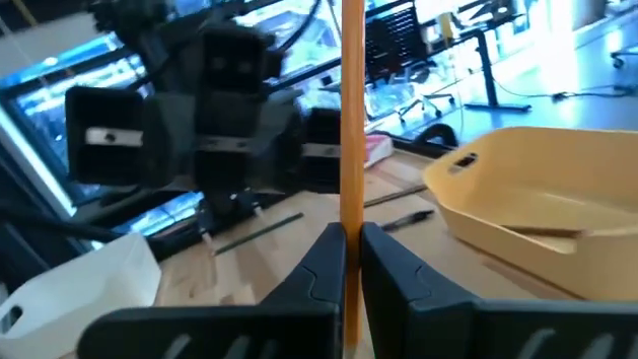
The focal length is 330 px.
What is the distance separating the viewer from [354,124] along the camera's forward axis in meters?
0.099

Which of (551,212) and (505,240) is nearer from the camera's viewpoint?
(505,240)

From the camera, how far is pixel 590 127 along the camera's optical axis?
214.7 cm

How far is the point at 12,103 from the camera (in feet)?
8.922

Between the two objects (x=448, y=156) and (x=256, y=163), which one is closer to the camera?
(x=256, y=163)

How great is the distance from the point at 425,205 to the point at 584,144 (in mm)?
194

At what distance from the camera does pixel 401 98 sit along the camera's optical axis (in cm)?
369.6

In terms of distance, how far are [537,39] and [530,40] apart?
0.283ft

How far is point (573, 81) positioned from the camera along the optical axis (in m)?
2.939

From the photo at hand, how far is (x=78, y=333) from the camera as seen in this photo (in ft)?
1.451

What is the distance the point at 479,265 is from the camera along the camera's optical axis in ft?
1.062

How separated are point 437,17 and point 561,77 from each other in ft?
5.060

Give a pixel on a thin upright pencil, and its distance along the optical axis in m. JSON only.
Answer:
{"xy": [350, 119], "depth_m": 0.099}

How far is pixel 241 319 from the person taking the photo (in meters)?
0.034

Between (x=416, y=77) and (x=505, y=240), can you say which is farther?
(x=416, y=77)

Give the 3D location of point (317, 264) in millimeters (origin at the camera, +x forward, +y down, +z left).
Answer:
(75, 19, 0)

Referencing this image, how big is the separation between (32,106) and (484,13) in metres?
3.839

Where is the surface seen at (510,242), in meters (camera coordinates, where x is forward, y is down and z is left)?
(0.283, 0.056, -0.168)
